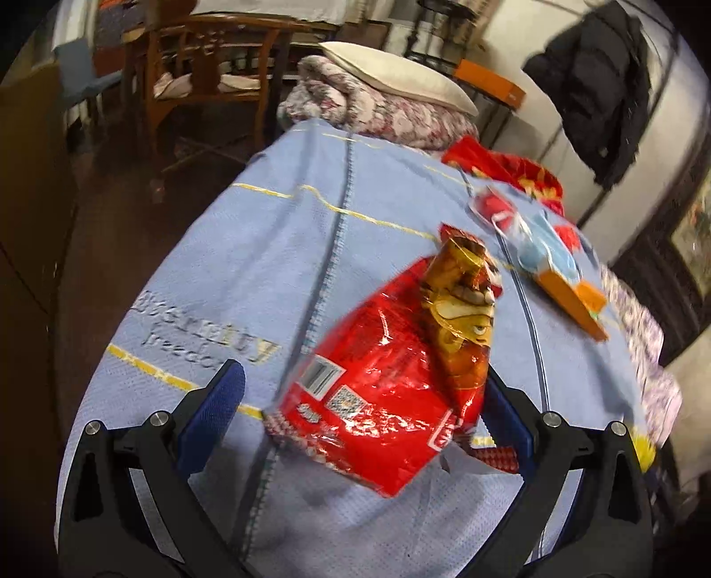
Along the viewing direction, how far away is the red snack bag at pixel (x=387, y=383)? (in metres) 0.090 m
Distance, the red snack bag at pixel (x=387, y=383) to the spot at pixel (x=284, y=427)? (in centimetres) 4.1 cm
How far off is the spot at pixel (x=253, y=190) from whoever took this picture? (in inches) 8.0 in
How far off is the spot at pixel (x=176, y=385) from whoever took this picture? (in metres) 0.101 m
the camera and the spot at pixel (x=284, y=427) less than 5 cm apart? Nope
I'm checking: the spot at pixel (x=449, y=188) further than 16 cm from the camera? Yep
